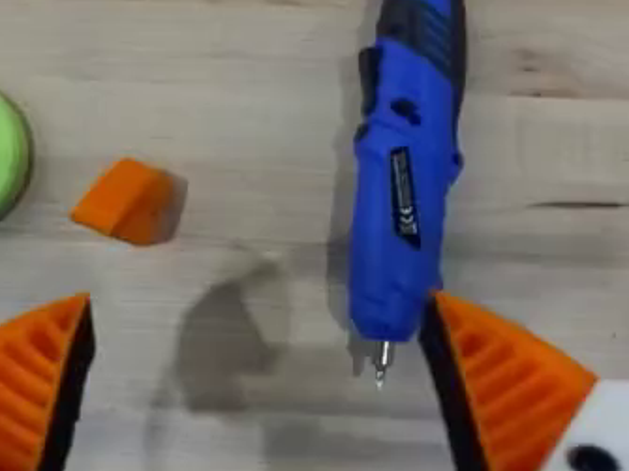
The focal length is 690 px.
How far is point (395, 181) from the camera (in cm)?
33.5
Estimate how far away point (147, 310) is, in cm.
38.2
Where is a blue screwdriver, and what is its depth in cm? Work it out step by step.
Position in the image: (414, 62)
Opposite edges: (357, 166), (459, 171)
Size in the image = √((459 − 357)² + (171 − 166)²) = 102 px
True size ≈ 5.1 cm
Distance from the camera = focal length × true size ÷ size in the image = 690 × 5.1 ÷ 102 = 34.5 cm
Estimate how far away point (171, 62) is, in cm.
38.4
